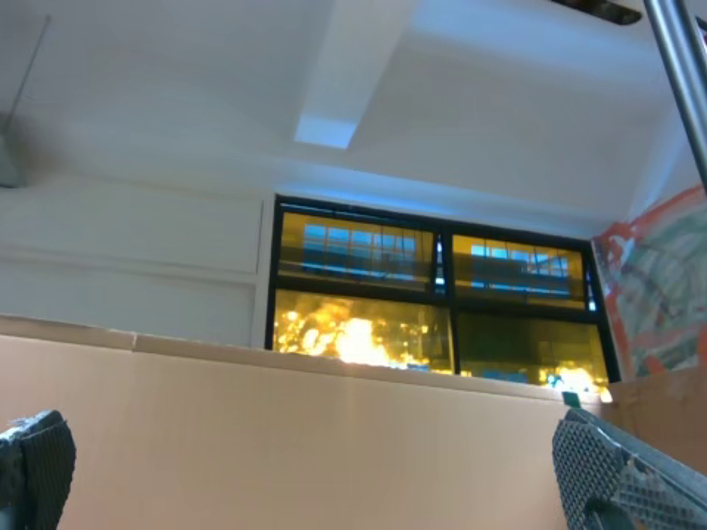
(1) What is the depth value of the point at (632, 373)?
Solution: 2.85 m.
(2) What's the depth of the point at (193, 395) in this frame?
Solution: 0.84 m.
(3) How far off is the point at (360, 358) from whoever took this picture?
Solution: 2.65 m.
